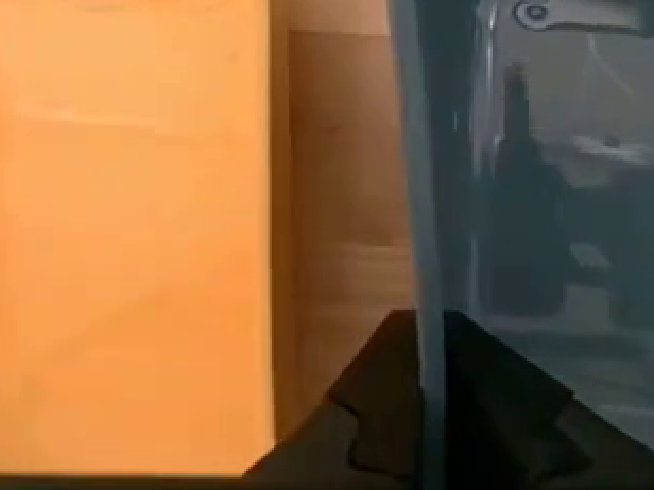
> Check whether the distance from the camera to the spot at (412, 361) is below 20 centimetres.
Yes.
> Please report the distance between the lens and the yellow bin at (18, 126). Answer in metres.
Looks like 0.167 metres.
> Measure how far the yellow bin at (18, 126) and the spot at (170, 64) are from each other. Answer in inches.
Somewhere around 1.6 inches.
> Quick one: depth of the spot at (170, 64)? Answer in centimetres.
Roughly 15.6 centimetres from the viewpoint.
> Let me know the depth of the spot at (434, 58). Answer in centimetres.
Looks like 14.5 centimetres.
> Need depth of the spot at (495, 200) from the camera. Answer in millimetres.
About 148 millimetres from the camera.
